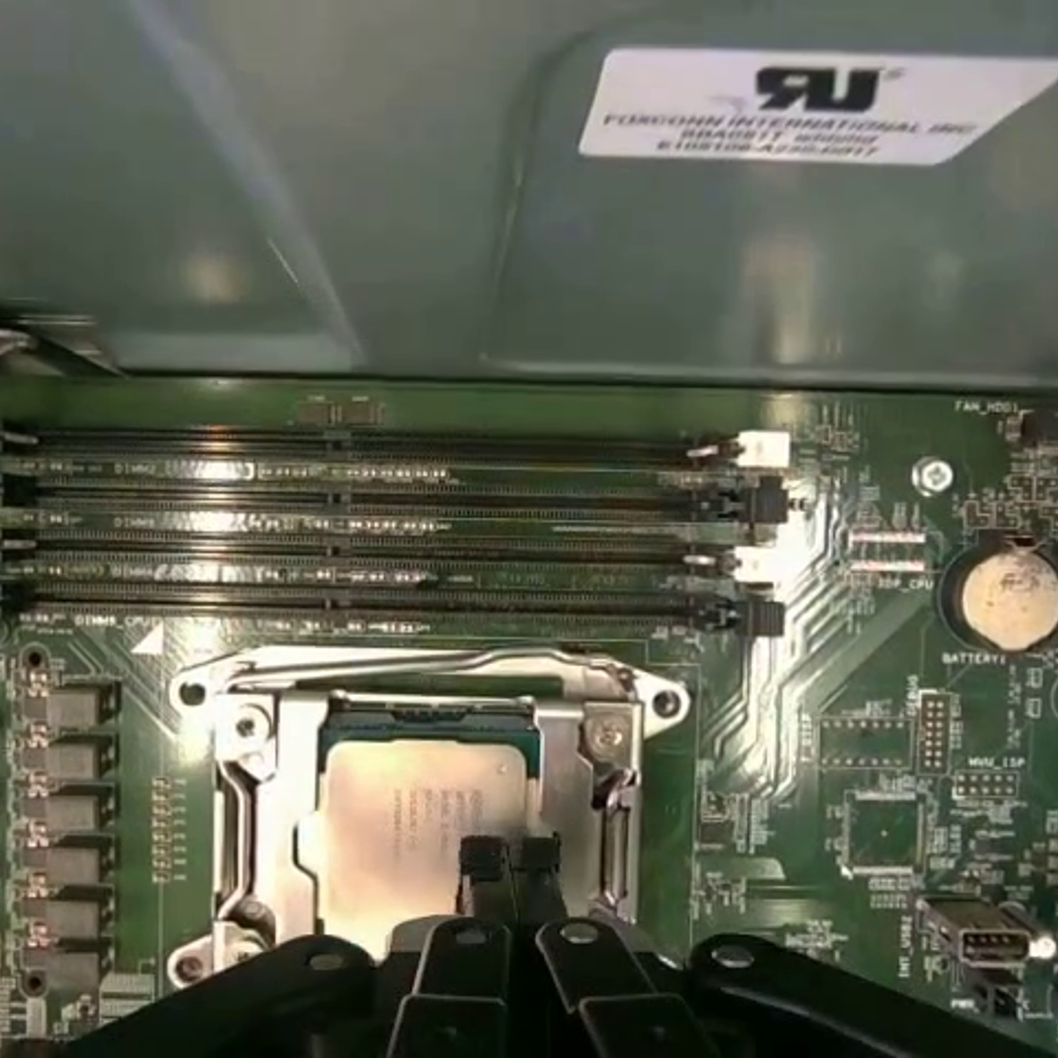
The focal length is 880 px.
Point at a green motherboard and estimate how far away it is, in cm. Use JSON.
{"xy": [856, 726], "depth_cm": 17.5}
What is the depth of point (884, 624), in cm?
17.4
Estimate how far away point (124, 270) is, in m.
0.119
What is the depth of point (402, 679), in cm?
17.1
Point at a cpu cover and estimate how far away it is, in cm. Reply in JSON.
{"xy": [263, 792], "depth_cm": 16.9}
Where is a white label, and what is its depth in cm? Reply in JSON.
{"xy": [823, 100], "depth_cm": 6.1}
